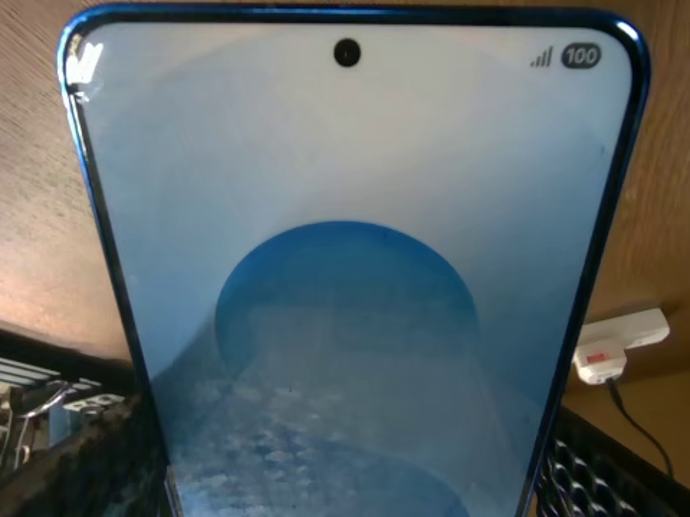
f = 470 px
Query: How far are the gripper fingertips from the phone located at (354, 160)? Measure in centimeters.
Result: The gap from the gripper tips to the phone located at (354, 160) is around 5.6 centimeters.
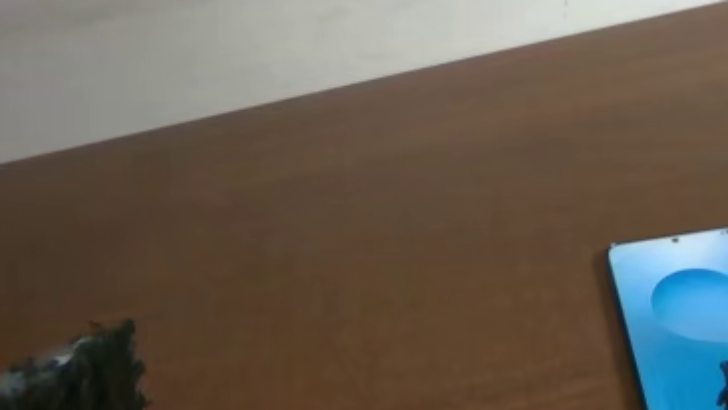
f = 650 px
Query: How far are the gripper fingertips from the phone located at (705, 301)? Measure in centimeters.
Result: The gap from the gripper tips to the phone located at (705, 301) is around 24.7 centimeters.
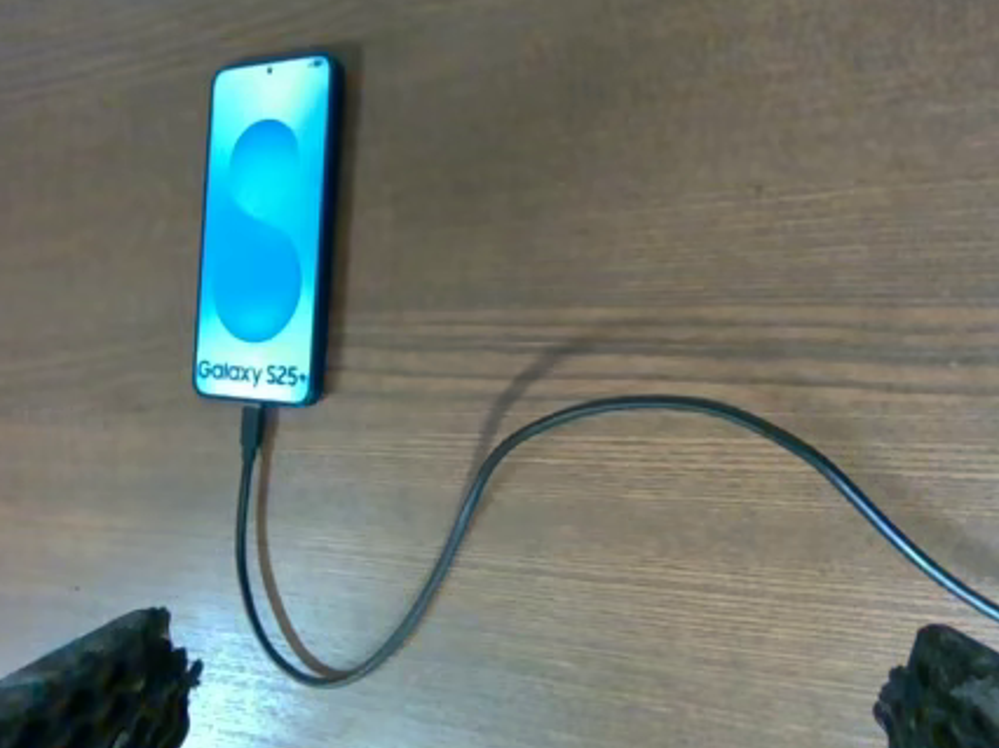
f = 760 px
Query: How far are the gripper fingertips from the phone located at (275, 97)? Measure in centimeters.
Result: The gap from the gripper tips to the phone located at (275, 97) is around 32.9 centimeters.
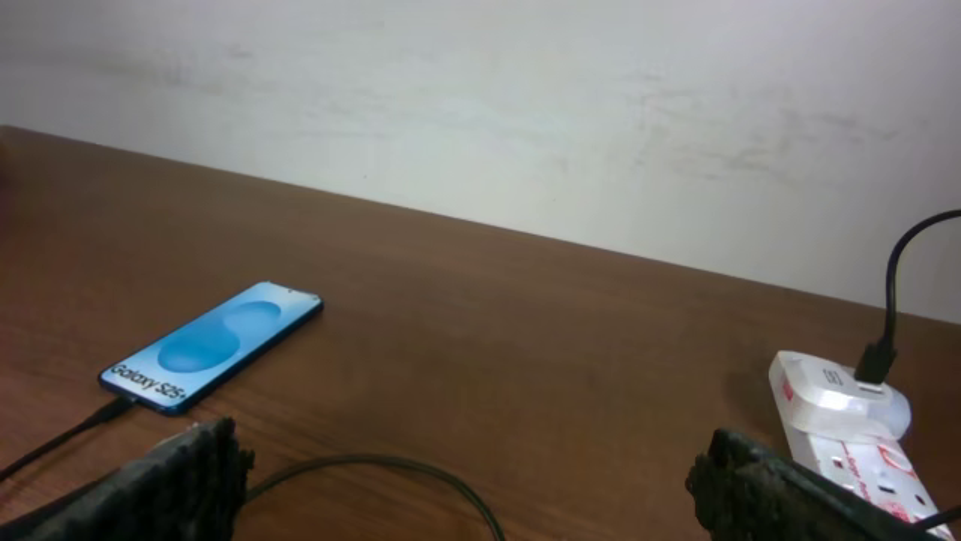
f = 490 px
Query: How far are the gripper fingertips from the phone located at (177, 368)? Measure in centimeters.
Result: The gap from the gripper tips to the phone located at (177, 368) is around 33.3 centimeters.
